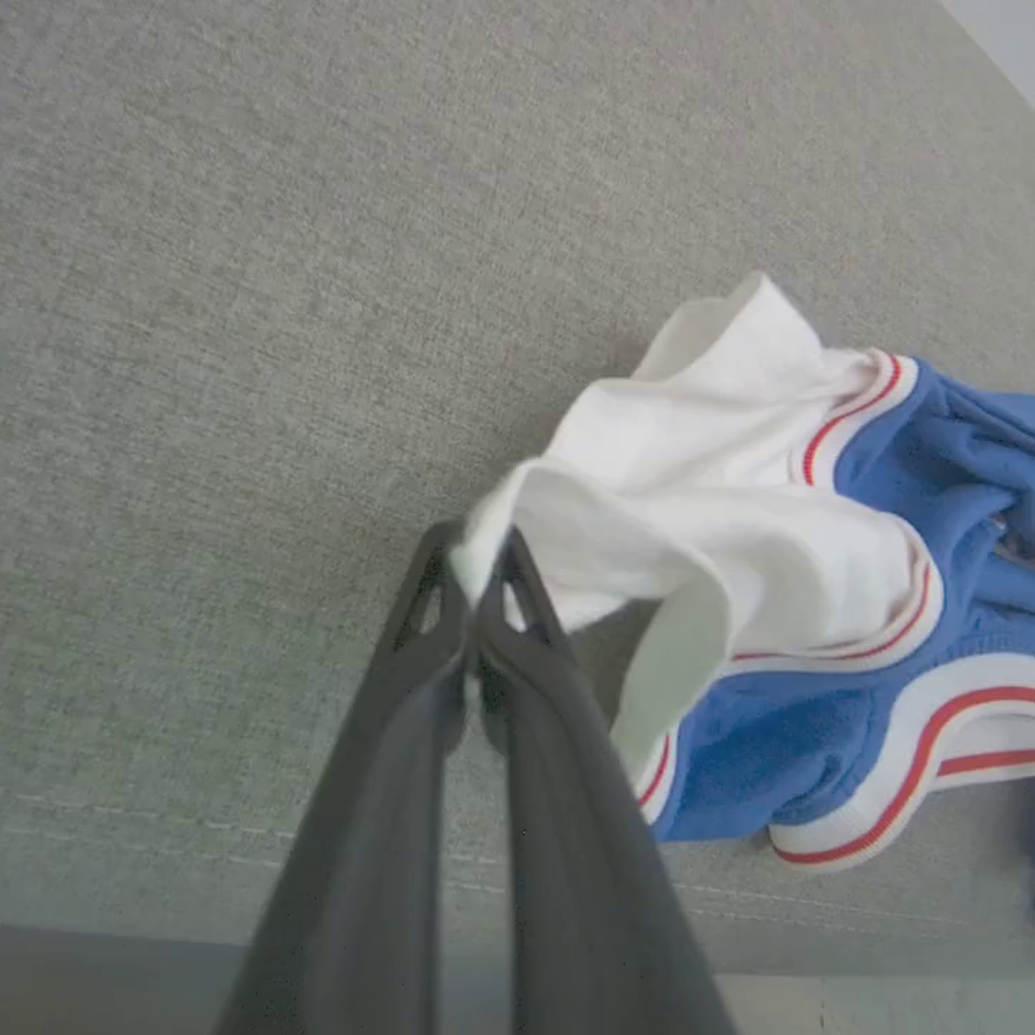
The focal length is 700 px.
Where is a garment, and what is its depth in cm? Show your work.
Location: (960, 587)
Edge pixels: (802, 866), (996, 394)
Size in pixels = √((996 - 802)² + (866 - 394)²) = 510 px
Physical size ≈ 13.3 cm
Distance from the camera = focal length × physical size / size in pixels = 700 × 13.3 / 510 = 18.3 cm
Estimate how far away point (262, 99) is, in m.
0.140
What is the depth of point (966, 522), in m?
0.188
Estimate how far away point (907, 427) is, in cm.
18.7
